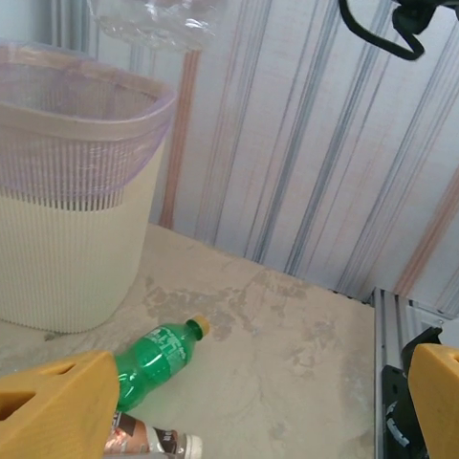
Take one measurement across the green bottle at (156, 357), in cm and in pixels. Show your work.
Real size ≈ 5.8 cm
Endpoints: (141, 338), (171, 376)
Size in the image = √((171 - 141)² + (376 - 338)²) = 48 px
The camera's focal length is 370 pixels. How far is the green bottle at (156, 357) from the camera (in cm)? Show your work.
Distance = focal length × real size / size in the image = 370 × 5.8 / 48 = 44.7 cm
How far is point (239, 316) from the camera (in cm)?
60.1
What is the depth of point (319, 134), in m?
0.672
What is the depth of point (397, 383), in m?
0.532
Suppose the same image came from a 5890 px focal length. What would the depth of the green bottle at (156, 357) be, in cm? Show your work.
Distance = focal length × real size / size in the image = 5890 × 5.8 / 48 = 711.7 cm
